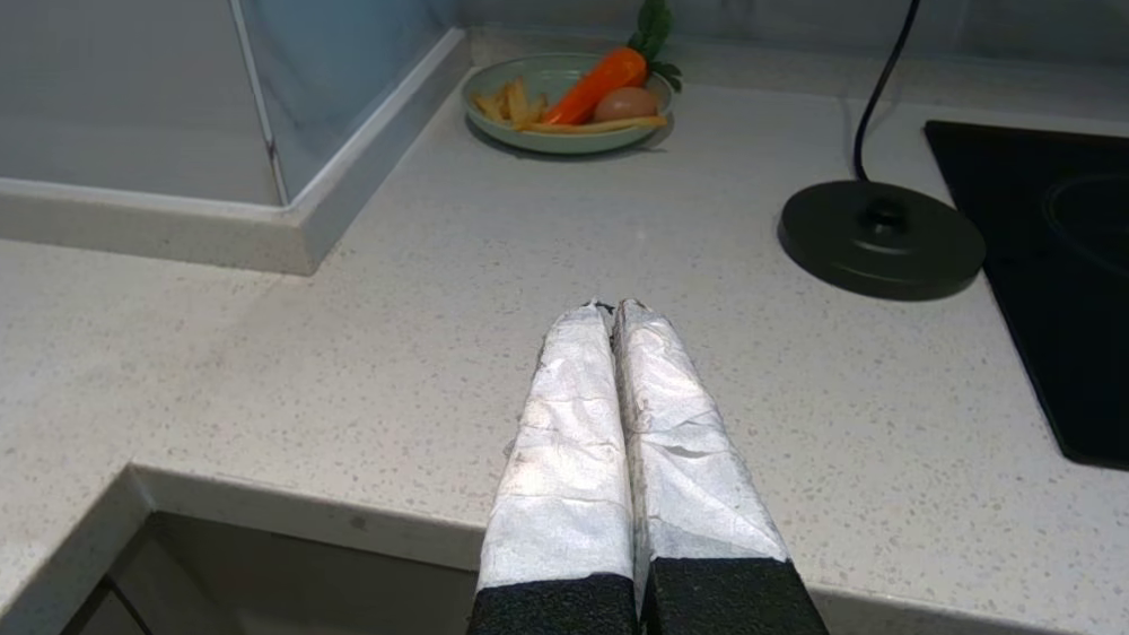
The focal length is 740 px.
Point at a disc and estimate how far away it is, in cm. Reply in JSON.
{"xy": [872, 235], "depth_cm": 50.9}
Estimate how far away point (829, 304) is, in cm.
47.8
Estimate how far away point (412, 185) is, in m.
0.588
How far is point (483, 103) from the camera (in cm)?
67.4
